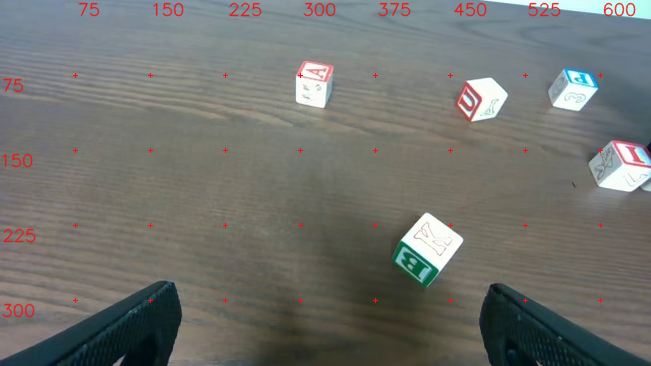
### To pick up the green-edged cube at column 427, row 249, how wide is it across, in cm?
3.0 cm.

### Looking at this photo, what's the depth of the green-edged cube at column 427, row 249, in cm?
20.3 cm.

